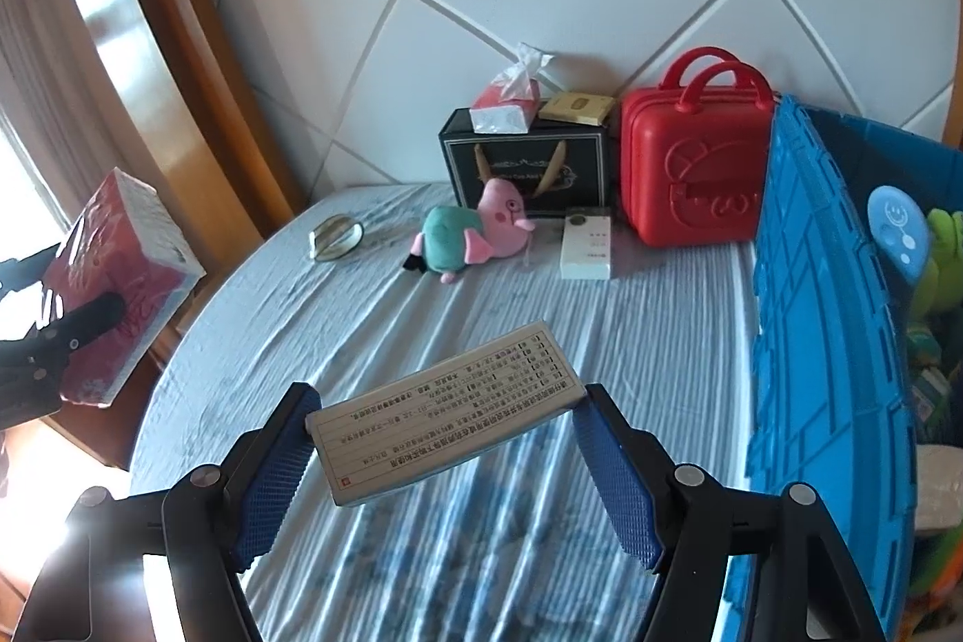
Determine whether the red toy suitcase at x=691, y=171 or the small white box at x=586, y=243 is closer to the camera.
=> It looks like the red toy suitcase is nearer.
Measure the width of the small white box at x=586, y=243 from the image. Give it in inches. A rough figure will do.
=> Around 3 inches, I'd say.
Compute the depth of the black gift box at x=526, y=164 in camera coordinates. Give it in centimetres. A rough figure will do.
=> Somewhere near 68 centimetres.
